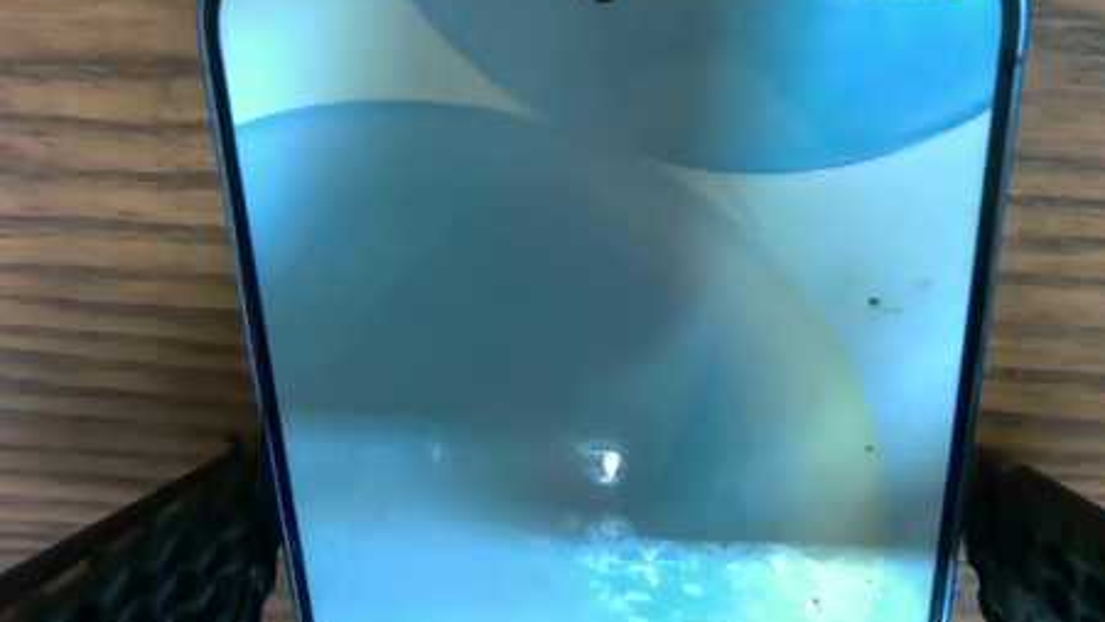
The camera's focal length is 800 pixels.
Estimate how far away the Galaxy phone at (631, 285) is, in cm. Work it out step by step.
Physical size ≈ 7.7 cm
Edges: (241, 285), (993, 285)
Size in pixels = 993 - 241 = 752 px
Distance = focal length × physical size / size in pixels = 800 × 7.7 / 752 = 8.2 cm
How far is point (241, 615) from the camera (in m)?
0.090
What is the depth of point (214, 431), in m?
0.096
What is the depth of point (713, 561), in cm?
9.0
